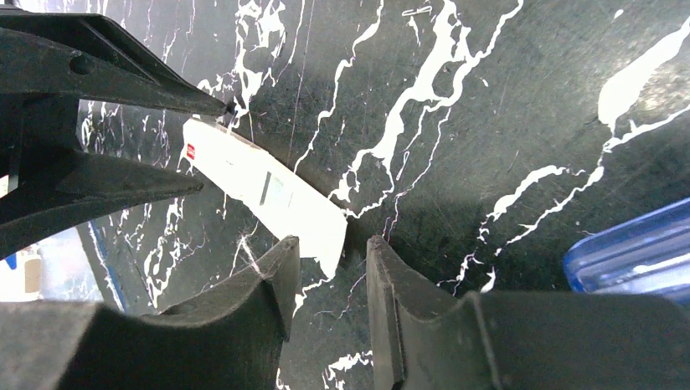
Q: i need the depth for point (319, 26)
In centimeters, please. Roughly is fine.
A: Point (319, 26) is at a depth of 17 cm.
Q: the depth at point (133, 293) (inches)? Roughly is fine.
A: Looking through the camera, point (133, 293) is about 15 in away.
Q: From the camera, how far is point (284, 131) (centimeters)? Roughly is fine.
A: From where the picture was taken, point (284, 131) is about 19 cm away.
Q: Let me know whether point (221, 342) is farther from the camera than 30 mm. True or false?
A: true
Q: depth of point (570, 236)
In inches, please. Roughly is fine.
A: In camera coordinates, point (570, 236) has a depth of 4 in.
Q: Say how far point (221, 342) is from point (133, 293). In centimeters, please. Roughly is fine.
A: A straight line from point (221, 342) to point (133, 293) would be 37 cm long.
